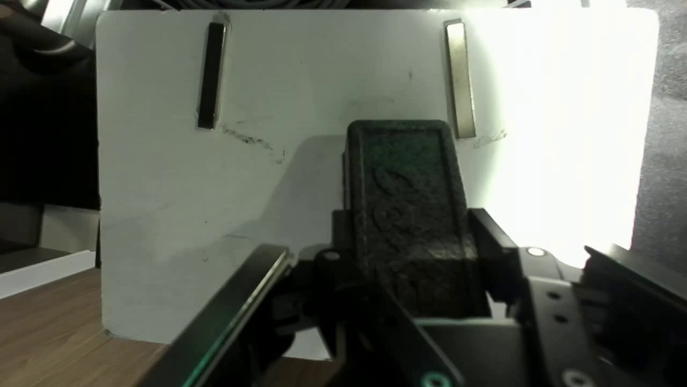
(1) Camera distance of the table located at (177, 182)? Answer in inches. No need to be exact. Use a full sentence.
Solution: The table located at (177, 182) lies at roughly 10 in from the camera.
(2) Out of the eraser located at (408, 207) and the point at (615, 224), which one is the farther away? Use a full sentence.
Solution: In this photo, of the eraser located at (408, 207) and the point at (615, 224), the more distant one is the point at (615, 224).
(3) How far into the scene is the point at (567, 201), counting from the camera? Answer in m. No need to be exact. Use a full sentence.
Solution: The distance from the camera to the point at (567, 201) is 0.21 m.
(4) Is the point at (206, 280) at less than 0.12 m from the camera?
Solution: No
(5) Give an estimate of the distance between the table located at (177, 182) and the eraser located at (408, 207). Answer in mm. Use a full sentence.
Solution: Taking depth into account, the table located at (177, 182) and the eraser located at (408, 207) are 154 mm apart.
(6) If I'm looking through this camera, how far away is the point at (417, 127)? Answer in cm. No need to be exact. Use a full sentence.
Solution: Measured from the camera, the point at (417, 127) is 18 cm away.
